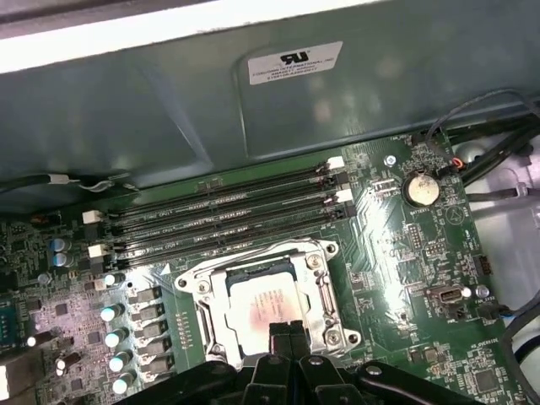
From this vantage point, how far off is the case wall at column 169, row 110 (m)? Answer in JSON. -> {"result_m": 0.124}
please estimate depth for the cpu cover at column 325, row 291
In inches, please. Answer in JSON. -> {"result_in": 7.9}
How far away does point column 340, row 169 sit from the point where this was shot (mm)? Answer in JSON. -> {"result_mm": 203}
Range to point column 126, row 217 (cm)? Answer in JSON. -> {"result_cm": 20.7}
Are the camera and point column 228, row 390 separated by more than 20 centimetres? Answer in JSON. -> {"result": false}
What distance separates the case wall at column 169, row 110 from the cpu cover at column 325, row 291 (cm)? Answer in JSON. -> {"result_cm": 13.6}
